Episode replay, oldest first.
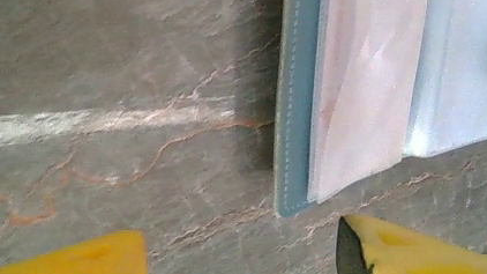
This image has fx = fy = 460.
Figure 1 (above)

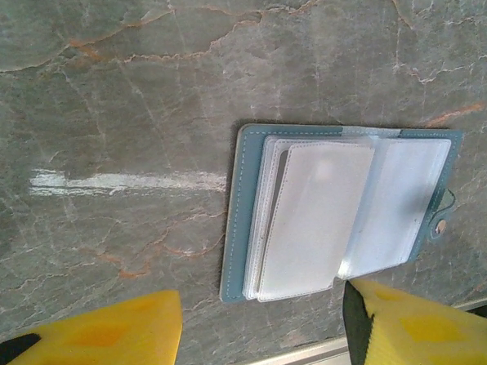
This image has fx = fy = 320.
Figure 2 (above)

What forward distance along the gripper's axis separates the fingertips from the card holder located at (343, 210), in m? 0.083 m
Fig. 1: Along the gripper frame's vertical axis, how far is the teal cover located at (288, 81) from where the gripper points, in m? 0.004 m up
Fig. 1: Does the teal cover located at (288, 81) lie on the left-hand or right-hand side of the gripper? right
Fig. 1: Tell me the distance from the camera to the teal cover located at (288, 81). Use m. 0.149 m
